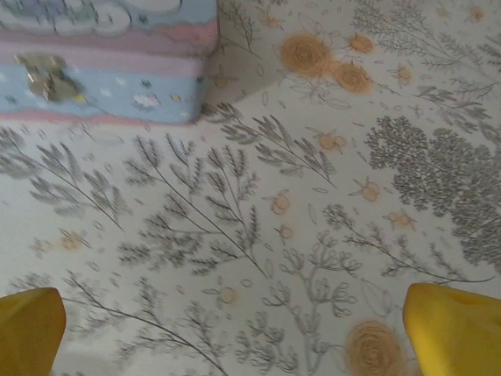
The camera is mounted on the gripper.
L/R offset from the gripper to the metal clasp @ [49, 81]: Left by 9.5 cm.
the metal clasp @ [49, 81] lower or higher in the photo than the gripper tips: Higher.
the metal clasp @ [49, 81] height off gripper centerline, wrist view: Up by 4.0 cm.
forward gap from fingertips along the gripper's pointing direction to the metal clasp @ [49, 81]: 11.2 cm.
